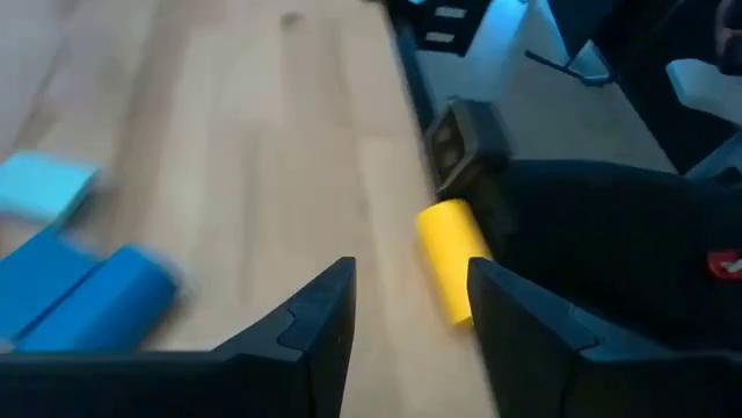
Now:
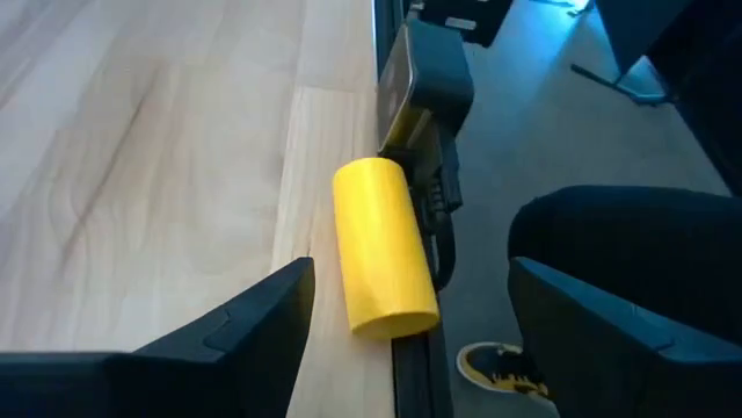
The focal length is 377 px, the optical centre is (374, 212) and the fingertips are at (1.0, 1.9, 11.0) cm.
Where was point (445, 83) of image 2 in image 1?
[492, 145]
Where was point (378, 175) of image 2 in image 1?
[454, 213]
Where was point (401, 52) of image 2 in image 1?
[455, 122]
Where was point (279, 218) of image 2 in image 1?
[377, 250]
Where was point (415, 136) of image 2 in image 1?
[470, 180]
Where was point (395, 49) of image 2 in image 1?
[446, 116]
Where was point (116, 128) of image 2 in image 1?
[236, 190]
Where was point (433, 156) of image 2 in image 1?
[487, 196]
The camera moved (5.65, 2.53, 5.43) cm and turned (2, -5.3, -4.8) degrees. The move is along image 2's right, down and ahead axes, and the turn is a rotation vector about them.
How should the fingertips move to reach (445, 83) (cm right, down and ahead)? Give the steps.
In image 1: (492, 145)
Lens distortion: small
Corrected for the turn = (492, 145) rotated by (-2, 5.3, 4.8) degrees = (536, 168)
Shift in x = 536 - 445 = 91 px
Pixels from centre = 536 - 374 = 162 px
Depth = (focal length · move right - pixels from centre · move ahead) / shift = (377 · 5.65 - 162 · 5.43) / 91 = (2130.05 - 879.66) / 91 = 1250.39 / 91 = 13.7 cm
Right of the camera = (x - centre x) · depth / focal length = (445 - 374) · 13.7 / 377 = 2.6 cm
Down from the camera = (y - centre y) · depth / focal length = (83 - 212) · 13.7 / 377 = -4.7 cm
Offset = (right, down, depth) - fingertips = (2.6, -4.7, 13.7) - (1.0, 1.9, 11.0) = (1.6, -6.6, 2.7) cm
Is that point where the fingertips would close? no
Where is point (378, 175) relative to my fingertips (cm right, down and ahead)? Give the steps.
In image 1: (454, 213)
Lens distortion: small
Corrected for the turn = (454, 213) rotated by (-2, 5.3, 4.8) degrees = (490, 235)
Shift in x = 490 - 378 = 112 px
Pixels from centre = 490 - 374 = 116 px
Depth = (focal length · move right - pixels from centre · move ahead) / shift = (377 · 5.65 - 116 · 5.43) / 112 = (2130.05 - 629.88) / 112 = 1500.17 / 112 = 13.4 cm
Right of the camera = (x - centre x) · depth / focal length = (378 - 374) · 13.4 / 377 = 0.1 cm
Down from the camera = (y - centre y) · depth / focal length = (175 - 212) · 13.4 / 377 = -1.3 cm
Offset = (right, down, depth) - fingertips = (0.1, -1.3, 13.4) - (1.0, 1.9, 11.0) = (-0.9, -3.2, 2.4) cm
Is that point where the fingertips would close? no
